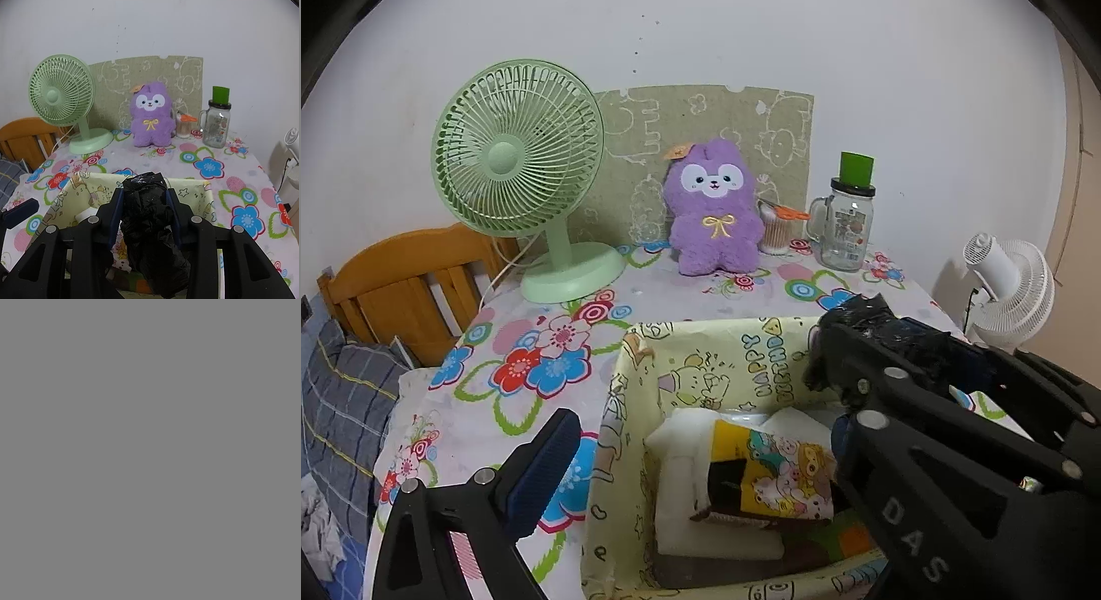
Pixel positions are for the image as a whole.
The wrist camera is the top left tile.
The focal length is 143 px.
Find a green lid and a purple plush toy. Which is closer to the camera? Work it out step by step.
Green lid: at (221, 95), depth: about 32.7 cm
Purple plush toy: at (151, 115), depth: about 40.7 cm
Compare the depths: 32.7 < 40.7
Closer: green lid
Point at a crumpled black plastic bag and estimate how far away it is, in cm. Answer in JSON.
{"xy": [150, 220], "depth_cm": 9.7}
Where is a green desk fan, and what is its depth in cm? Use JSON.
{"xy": [64, 101], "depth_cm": 30.7}
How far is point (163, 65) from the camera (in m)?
0.418
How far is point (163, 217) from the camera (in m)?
0.094
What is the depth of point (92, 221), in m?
0.074
